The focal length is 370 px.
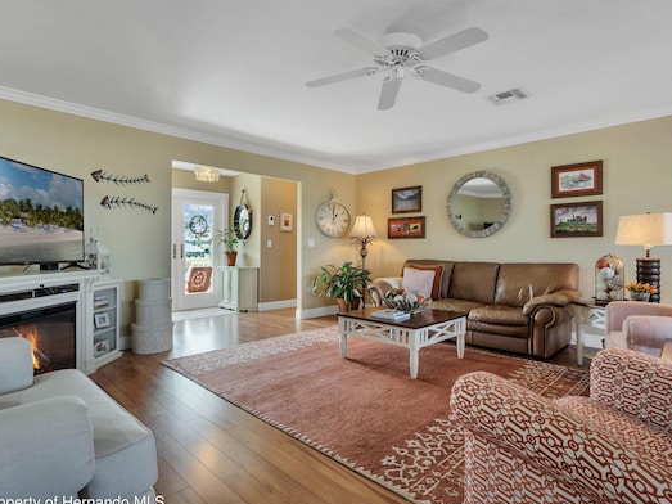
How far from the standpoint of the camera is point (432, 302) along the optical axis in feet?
14.6

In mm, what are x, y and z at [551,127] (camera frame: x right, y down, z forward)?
(2468, -1415, 4201)

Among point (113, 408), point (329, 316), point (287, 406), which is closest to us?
point (113, 408)

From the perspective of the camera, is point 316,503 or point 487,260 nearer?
point 316,503

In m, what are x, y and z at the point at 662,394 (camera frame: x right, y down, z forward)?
(1.17, 0.51, 1.31)

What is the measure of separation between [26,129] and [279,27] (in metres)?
2.66

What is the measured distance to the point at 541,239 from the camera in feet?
14.4

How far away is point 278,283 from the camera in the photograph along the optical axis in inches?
265

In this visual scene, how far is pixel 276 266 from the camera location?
6.71m

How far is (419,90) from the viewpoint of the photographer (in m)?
3.23

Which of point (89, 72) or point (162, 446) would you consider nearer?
point (162, 446)

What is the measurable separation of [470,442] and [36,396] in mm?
1688

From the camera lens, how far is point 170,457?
1.94 meters

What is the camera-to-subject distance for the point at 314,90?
321 cm

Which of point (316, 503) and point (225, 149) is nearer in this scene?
point (316, 503)

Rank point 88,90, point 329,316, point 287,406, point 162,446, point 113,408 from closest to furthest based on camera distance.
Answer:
point 113,408
point 162,446
point 287,406
point 88,90
point 329,316

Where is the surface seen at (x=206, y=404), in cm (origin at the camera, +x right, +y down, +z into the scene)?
(-89, 105, 258)

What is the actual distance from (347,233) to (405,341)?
3537 millimetres

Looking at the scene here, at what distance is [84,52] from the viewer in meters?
2.61

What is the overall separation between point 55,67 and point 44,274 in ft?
5.10

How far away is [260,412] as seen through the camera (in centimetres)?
244

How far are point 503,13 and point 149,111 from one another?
3.26m

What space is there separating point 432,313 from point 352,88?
2190mm
